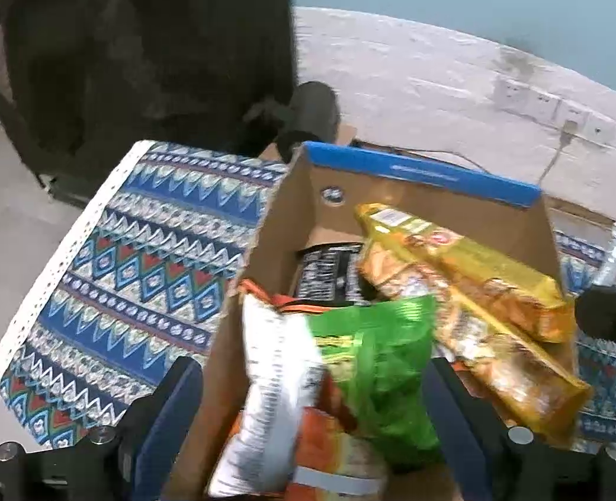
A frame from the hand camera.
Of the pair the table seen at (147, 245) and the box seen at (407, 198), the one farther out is the table.
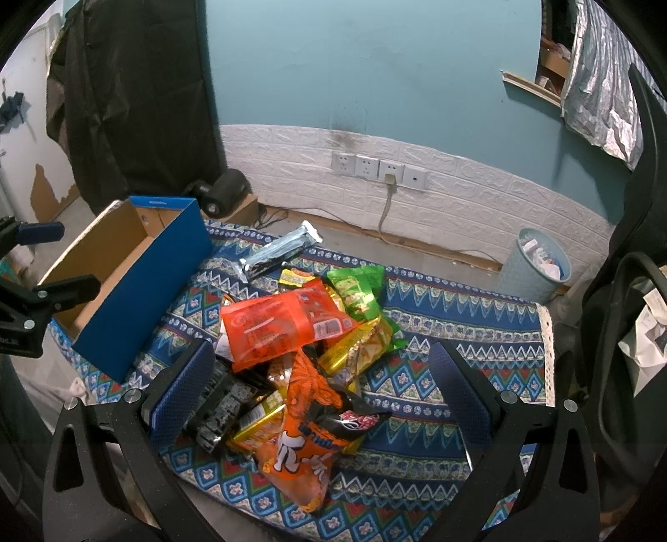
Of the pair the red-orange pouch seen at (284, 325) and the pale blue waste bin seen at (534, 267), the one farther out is the pale blue waste bin.
